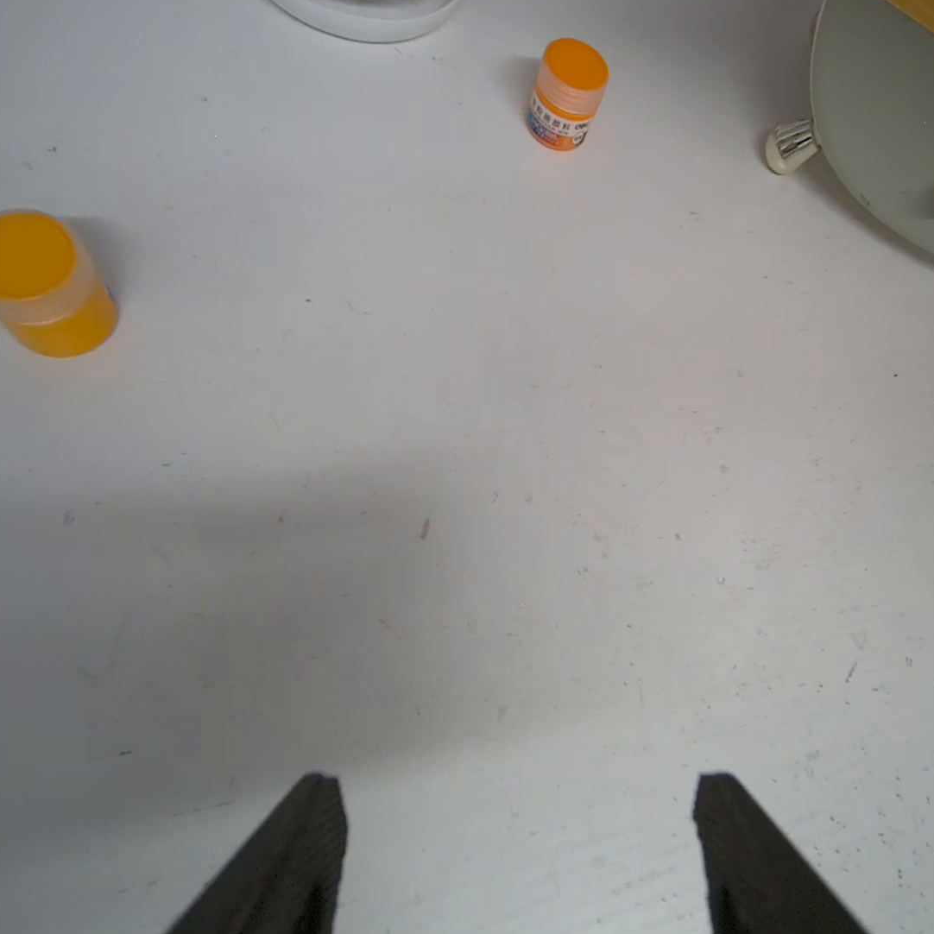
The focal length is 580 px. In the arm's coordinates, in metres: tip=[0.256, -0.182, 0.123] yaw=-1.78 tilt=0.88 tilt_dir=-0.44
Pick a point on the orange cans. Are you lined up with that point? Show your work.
Orange cans: pixel (32, 282)
Spot straight below the gripper: (433, 754)
Offset right in the image ≈ -0.136 m
Offset up in the image ≈ 0.130 m
Image right, in the arm's axes = (cos(yaw), sin(yaw)) = (cos(-1.78), sin(-1.78)) = (-0.208, -0.978)
Image up, in the arm's axes = (-sin(yaw), cos(yaw)) = (0.978, -0.208)
Move = offset right × image right + offset up × image up = -0.136 × (-0.208, -0.978) + 0.130 × (0.978, -0.208) = (0.155, 0.106) m
Goal = tip + move = (0.256, -0.182) + (0.155, 0.106) = (0.411, -0.076) m
Distance to move = √(0.155² + 0.106²) = 0.188 m
Lined up (within 0.02 m)? 0.188 ≥ 0.02, so no
